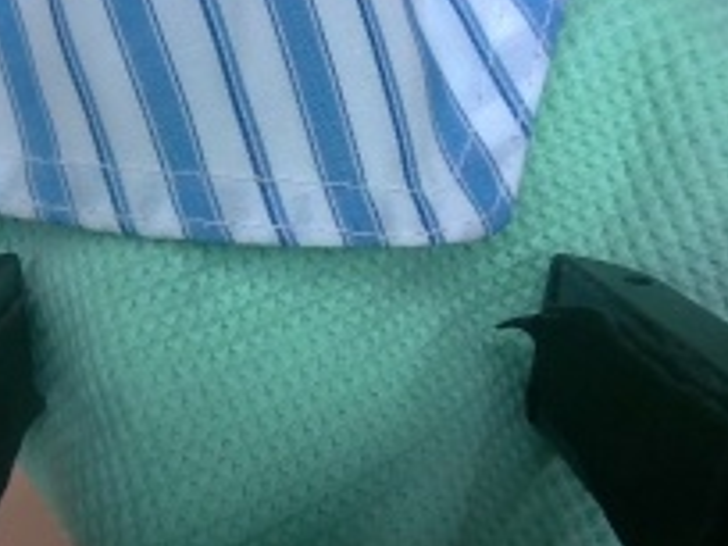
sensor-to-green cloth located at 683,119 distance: 10.1 centimeters
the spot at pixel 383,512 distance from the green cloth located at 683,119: 5.9 centimeters
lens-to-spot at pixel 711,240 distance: 10.0 centimeters
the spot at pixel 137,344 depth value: 9.1 centimeters
